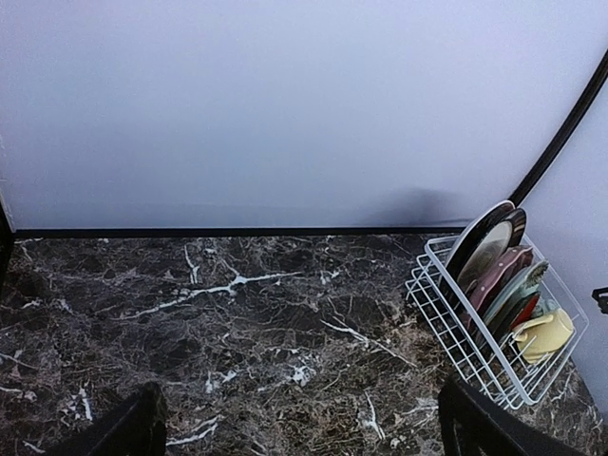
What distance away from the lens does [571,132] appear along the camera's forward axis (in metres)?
0.63

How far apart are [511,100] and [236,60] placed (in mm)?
549

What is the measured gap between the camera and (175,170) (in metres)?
0.44

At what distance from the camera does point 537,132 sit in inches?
25.01

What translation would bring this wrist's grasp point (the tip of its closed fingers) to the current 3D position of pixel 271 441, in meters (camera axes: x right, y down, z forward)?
(-0.031, 0.188, 0.225)

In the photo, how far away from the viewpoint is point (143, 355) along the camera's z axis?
0.34m

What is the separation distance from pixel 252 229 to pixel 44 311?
36.5 centimetres

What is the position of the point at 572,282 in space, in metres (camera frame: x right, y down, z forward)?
(0.744, 0.144, 0.650)

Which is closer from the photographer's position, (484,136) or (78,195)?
(78,195)

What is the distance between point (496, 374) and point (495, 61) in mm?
565

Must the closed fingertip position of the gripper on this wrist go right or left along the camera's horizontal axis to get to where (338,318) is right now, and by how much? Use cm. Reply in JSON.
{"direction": "right", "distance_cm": 6.1}

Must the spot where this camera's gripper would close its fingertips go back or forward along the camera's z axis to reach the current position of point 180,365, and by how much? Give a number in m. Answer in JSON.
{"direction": "forward", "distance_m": 0.257}

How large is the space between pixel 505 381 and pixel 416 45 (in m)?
0.59

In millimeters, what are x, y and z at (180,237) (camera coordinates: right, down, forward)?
(-179, 12, 487)

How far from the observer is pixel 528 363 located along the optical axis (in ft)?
1.62

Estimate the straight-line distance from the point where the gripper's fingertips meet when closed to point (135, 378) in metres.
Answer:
0.32

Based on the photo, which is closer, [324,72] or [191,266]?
[324,72]

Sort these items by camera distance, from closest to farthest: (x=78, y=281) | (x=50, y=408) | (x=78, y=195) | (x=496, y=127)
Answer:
(x=50, y=408)
(x=78, y=281)
(x=78, y=195)
(x=496, y=127)

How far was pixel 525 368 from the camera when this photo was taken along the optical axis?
47.5cm

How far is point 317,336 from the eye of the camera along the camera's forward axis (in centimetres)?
44.1

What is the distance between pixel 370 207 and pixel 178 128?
1.310ft

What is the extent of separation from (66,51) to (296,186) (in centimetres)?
39.8

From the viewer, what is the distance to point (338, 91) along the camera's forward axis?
1.403ft

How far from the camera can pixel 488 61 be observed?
44.8 cm

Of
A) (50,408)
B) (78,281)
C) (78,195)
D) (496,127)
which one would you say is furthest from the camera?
(496,127)

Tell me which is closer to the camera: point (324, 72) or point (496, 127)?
point (324, 72)

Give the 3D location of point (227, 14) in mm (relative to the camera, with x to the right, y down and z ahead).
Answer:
(-77, -240, 306)
